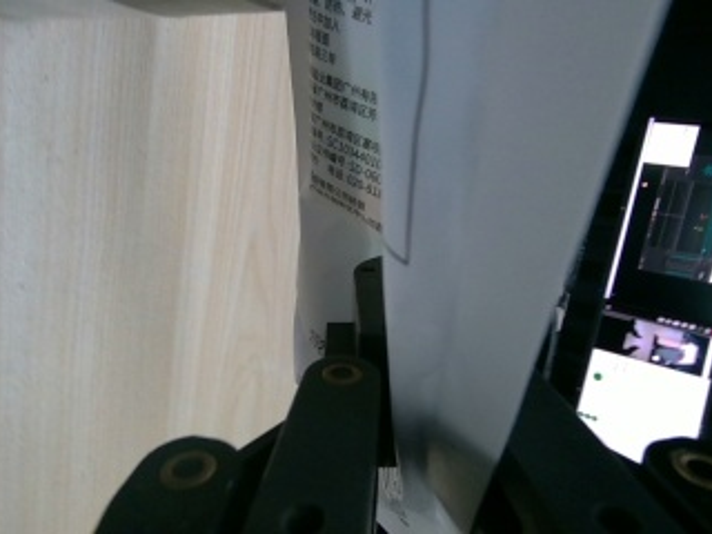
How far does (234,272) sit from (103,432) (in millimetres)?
102

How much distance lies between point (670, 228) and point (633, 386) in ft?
1.561

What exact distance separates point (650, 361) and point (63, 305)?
159.8 cm

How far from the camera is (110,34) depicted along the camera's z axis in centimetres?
17.8

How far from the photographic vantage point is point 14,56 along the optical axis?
15.2cm

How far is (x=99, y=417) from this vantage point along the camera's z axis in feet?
0.692

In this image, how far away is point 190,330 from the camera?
24.9 cm

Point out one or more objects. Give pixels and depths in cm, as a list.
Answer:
- lit screen [675, 292]: 139.2 cm

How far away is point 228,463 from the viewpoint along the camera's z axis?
58 mm

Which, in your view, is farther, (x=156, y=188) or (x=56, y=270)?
(x=156, y=188)

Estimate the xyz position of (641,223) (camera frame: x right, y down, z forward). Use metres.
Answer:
(0.830, -0.126, 1.402)

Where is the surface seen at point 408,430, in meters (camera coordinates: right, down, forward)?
(0.008, 0.026, 0.076)

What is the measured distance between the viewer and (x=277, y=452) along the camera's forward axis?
2.31 inches

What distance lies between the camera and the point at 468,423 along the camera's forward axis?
6.6 centimetres

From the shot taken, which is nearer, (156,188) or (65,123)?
(65,123)

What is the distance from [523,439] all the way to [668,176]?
157.9 cm

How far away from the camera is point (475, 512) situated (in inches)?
2.73

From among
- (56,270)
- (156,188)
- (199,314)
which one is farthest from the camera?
(199,314)
